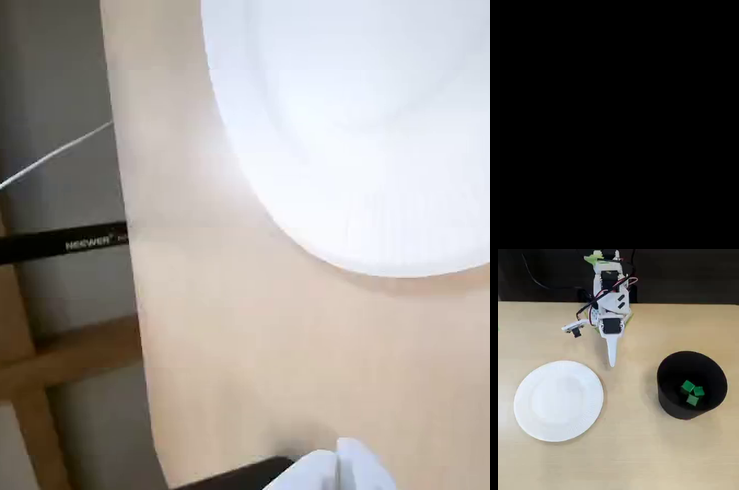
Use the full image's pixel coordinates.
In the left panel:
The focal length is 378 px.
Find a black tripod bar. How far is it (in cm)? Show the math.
Pixel: (23, 250)
Endpoints: (22, 234), (26, 260)
Apparent size = √((26 − 22)² + (260 − 234)²) = 26 px
True size ≈ 2.6 cm
Depth = focal length × true size / apparent size = 378 × 2.6 / 26 = 37.8 cm
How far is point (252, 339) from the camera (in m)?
0.217
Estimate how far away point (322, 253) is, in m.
0.149
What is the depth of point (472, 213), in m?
0.103
